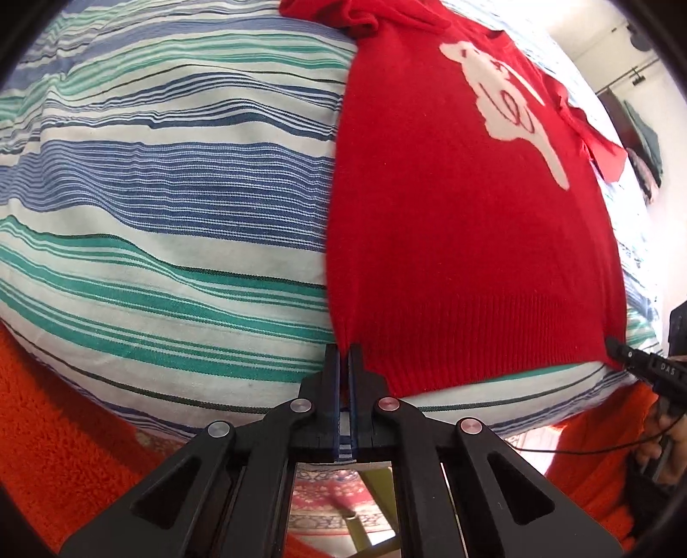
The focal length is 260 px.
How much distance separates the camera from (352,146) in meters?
0.127

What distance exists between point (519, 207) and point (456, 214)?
0.200 feet

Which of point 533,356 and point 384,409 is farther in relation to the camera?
point 533,356

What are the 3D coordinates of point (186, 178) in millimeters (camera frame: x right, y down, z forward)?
(-75, -51, 104)

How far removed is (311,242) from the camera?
11.3cm

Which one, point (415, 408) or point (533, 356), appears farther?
point (533, 356)

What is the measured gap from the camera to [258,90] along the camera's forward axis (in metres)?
0.121

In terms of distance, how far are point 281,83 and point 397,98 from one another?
76 mm

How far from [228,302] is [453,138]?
164 millimetres

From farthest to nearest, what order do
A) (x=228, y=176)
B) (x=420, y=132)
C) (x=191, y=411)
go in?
(x=420, y=132) > (x=228, y=176) > (x=191, y=411)

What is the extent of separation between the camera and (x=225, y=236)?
105 millimetres

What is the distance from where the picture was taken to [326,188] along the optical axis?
0.392 feet

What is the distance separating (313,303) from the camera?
10.9 centimetres

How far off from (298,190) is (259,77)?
9.4 centimetres

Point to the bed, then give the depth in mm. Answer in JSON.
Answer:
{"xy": [172, 193], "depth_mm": 102}

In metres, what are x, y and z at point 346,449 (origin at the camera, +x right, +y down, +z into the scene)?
(0.002, 0.069, 0.096)

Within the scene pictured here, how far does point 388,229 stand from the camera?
0.122 metres

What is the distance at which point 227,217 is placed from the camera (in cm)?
10.7
